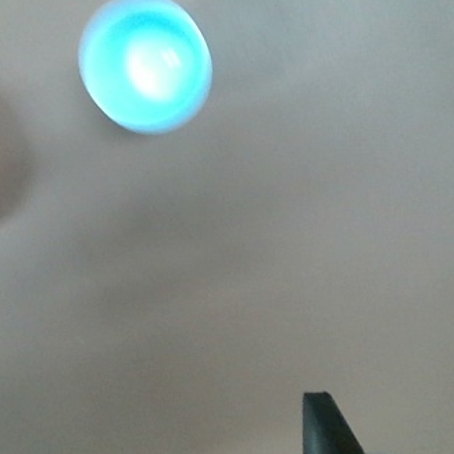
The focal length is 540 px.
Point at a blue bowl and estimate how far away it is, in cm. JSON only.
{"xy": [143, 57], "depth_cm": 39.5}
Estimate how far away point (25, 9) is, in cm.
39.6
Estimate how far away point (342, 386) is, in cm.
45.4
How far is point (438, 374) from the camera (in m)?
0.444
